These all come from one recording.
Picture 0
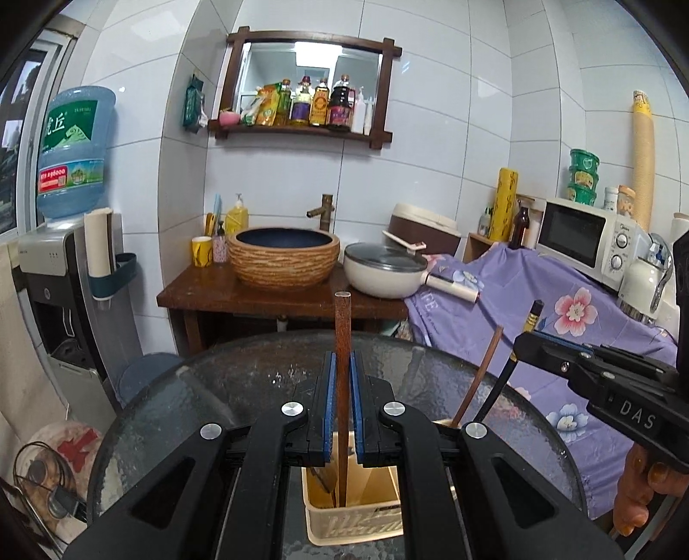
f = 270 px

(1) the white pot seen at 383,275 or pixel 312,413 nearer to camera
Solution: pixel 312,413
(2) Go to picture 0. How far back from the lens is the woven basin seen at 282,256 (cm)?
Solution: around 72.2 cm
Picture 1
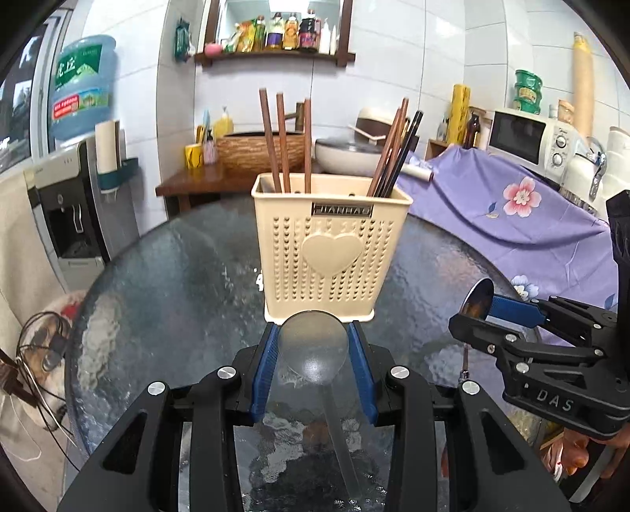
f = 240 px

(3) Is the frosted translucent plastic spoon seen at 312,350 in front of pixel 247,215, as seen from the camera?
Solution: yes
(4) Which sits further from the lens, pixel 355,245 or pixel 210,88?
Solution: pixel 210,88
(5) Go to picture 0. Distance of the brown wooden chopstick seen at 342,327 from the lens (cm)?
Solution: around 11.3 cm
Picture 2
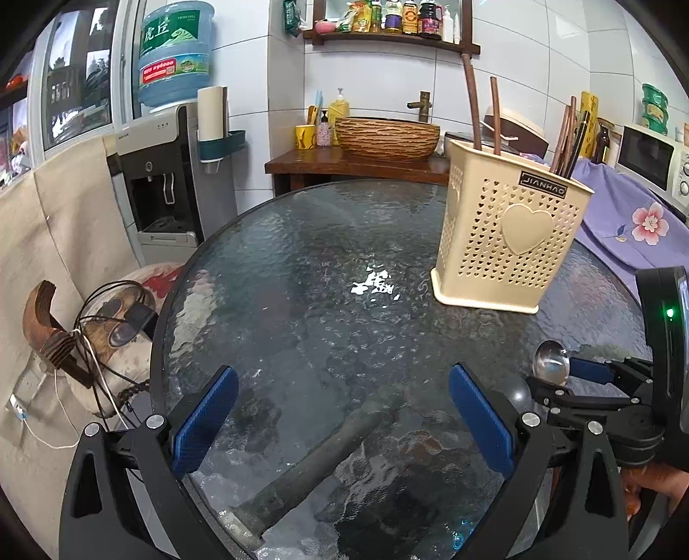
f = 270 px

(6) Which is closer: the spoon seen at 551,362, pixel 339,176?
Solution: the spoon seen at 551,362
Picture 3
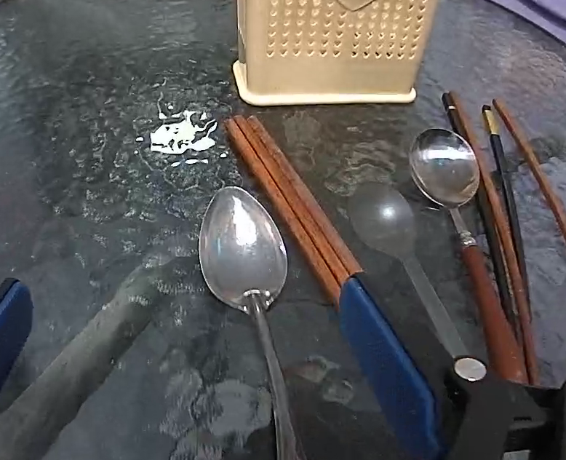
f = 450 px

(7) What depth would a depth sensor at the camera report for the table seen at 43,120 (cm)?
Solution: around 26.2 cm
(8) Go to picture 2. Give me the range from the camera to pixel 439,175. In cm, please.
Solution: around 72.9 cm
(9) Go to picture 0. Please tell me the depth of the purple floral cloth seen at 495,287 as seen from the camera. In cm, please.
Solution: around 86.8 cm
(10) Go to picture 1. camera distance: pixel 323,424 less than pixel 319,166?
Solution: yes
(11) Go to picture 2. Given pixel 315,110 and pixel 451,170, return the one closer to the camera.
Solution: pixel 451,170
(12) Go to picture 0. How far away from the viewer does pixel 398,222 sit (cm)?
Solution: around 99.9 cm
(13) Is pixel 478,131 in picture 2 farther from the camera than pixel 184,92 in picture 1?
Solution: no
